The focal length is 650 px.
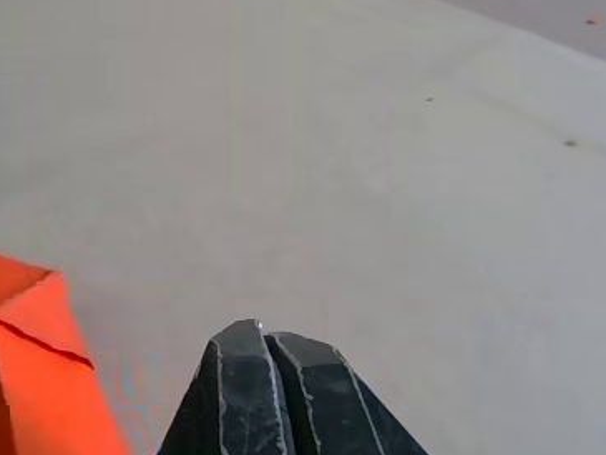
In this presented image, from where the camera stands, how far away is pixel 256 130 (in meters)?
0.237

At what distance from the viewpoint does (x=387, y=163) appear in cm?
22.7

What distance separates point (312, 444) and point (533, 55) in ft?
0.823

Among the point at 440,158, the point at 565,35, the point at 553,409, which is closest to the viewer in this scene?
the point at 553,409

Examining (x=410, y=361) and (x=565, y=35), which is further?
(x=565, y=35)

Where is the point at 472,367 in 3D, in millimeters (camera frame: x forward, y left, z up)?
(170, -43, -36)

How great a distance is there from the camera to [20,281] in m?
0.161

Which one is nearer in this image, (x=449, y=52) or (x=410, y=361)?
(x=410, y=361)

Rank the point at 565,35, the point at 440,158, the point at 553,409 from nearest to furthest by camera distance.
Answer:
the point at 553,409 → the point at 440,158 → the point at 565,35

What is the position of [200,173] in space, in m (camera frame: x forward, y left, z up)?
(0.221, 0.035, 0.018)

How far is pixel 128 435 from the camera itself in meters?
0.146

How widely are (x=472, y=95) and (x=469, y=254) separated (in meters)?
0.084

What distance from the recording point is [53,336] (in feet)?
0.509

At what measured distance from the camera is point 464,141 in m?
0.237

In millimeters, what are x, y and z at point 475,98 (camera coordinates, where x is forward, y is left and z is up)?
(256, -64, 48)

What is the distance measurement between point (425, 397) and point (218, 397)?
10.3cm

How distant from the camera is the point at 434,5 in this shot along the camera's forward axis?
308mm

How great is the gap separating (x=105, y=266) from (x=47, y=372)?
0.169 feet

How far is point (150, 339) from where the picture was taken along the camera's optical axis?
17.0 centimetres

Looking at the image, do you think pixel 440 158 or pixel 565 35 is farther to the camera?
pixel 565 35

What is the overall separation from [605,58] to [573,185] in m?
0.087

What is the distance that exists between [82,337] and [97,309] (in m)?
0.011

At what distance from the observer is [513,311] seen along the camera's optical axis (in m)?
0.184
